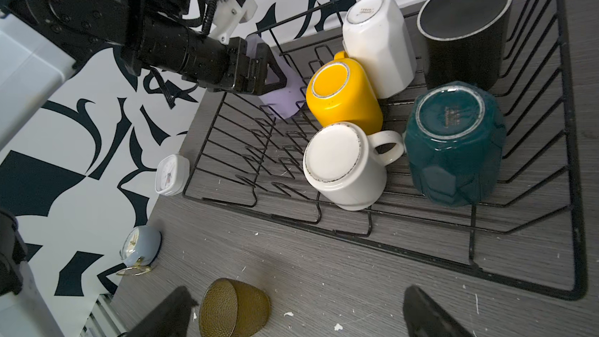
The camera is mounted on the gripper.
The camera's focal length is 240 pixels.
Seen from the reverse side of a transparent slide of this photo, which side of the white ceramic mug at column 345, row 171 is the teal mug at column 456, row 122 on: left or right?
Left
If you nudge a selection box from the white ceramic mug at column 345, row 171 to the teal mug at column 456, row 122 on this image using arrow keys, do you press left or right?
Right
